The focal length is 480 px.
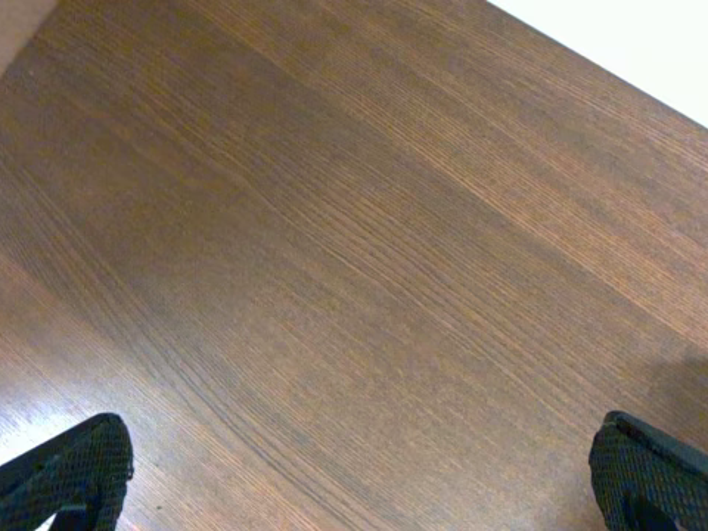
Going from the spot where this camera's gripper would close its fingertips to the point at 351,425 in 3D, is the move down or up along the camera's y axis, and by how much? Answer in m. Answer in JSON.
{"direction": "down", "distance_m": 0.090}

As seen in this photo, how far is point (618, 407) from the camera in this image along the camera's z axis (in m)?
0.347

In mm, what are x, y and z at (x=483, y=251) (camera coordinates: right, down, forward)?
(103, -11, 377)

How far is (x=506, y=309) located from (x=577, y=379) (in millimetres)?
74

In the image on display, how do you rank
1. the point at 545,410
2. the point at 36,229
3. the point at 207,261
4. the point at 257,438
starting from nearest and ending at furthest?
the point at 545,410 → the point at 257,438 → the point at 207,261 → the point at 36,229

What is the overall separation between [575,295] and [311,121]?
0.848ft

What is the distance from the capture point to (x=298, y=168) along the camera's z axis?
1.338 feet

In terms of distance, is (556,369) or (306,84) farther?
(306,84)

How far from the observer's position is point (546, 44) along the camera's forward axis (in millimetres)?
394

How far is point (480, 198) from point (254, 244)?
0.189 metres

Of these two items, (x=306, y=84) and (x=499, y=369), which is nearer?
(x=499, y=369)

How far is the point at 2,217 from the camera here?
43.9cm

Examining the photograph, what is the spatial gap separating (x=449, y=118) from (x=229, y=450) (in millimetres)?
323

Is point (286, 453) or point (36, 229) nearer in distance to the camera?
point (286, 453)

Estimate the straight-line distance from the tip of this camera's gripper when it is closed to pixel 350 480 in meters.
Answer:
0.301

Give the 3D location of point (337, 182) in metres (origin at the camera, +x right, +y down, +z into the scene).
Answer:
(-0.014, -0.070, 0.401)

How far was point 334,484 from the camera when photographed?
1.205 feet

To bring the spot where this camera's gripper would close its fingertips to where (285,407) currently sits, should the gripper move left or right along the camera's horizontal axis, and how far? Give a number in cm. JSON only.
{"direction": "left", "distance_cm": 5.6}

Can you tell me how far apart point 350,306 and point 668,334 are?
24.3 cm

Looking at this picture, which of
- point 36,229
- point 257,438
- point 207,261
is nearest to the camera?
point 257,438

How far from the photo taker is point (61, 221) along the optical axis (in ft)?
1.412

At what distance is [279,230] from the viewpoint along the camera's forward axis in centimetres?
40.2

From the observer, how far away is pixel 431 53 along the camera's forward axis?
40.7cm

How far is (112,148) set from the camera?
434mm

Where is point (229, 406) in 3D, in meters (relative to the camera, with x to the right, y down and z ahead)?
(-0.100, 0.113, 0.387)

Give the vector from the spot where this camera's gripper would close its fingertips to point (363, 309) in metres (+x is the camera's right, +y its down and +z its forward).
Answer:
(0.006, 0.001, 0.288)

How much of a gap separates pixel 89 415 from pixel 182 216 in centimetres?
18.2
